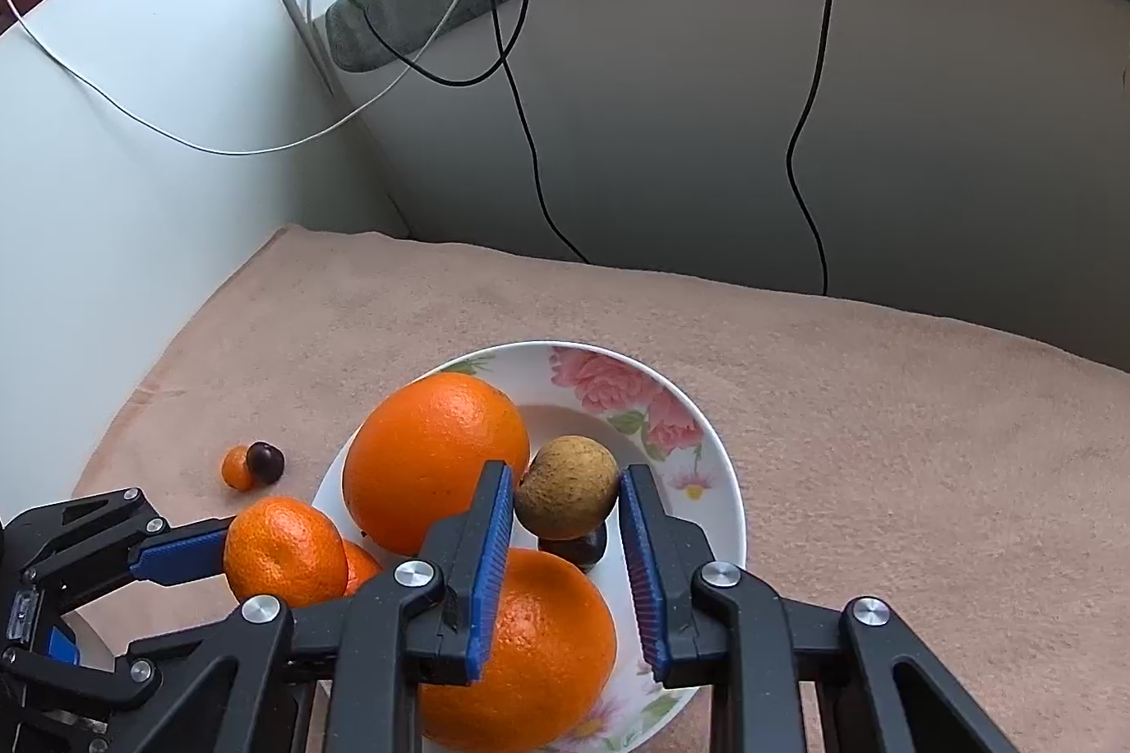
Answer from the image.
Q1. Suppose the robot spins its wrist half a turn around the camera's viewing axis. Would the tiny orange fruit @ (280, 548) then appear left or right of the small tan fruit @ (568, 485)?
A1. Right.

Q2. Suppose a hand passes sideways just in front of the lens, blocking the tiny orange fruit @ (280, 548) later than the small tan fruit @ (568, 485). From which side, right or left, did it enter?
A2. Right.

